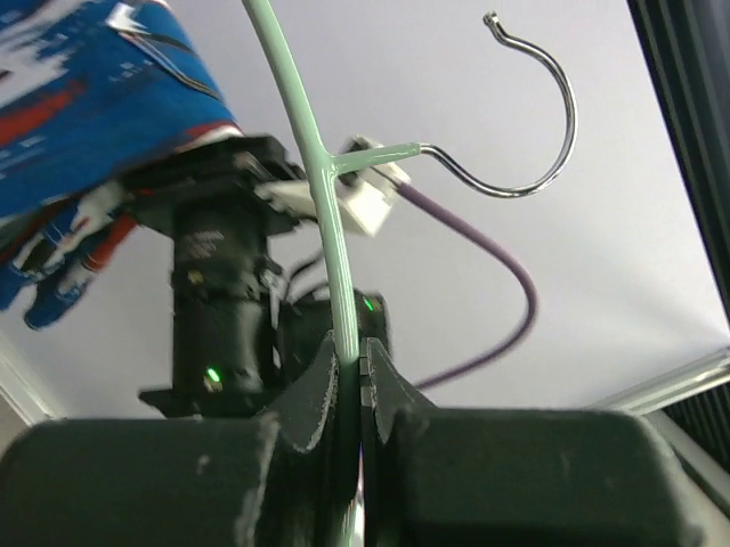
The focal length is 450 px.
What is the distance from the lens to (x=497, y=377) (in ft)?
2.225

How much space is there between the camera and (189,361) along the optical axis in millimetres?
233

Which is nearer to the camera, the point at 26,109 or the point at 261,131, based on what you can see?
the point at 26,109

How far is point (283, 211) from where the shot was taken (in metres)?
0.271

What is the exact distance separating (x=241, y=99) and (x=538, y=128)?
387 mm

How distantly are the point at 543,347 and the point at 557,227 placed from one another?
17.9 centimetres

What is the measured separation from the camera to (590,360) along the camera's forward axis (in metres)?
0.667

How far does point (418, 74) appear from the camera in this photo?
561 mm

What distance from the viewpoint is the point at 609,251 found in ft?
2.036

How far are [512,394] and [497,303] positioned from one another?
151mm

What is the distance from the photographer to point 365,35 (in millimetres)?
548

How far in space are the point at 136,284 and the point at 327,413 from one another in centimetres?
66.1

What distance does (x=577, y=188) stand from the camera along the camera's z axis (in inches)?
23.62

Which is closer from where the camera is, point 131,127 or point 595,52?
point 131,127

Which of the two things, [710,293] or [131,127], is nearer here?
[131,127]

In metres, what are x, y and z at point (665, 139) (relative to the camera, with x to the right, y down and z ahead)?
(0.392, -0.179, 0.580)

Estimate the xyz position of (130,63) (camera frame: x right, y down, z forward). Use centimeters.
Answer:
(-13.5, -12.2, 25.4)

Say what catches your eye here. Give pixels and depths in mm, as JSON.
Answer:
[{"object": "metal hook", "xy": [572, 119], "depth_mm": 568}]
